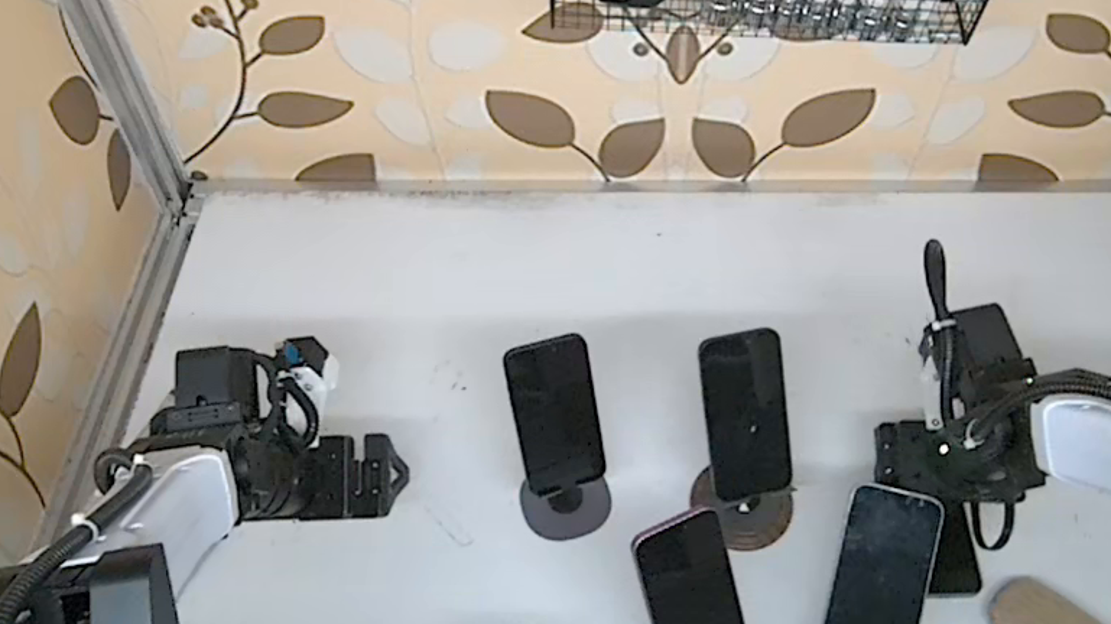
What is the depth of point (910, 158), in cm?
123.0
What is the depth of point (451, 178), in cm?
126.0
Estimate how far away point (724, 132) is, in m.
1.211
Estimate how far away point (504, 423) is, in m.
0.887
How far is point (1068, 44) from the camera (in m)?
1.107
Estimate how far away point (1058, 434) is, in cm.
68.2
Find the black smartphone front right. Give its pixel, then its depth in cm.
(884, 565), 80.9 cm
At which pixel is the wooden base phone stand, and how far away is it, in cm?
(747, 523), 96.4 cm
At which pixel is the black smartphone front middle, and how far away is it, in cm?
(691, 587), 76.8 cm
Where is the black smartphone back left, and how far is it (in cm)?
(555, 379), 87.5 cm
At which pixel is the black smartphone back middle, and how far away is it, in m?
(741, 370), 0.882 m
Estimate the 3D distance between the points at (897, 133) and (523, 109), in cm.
42.4
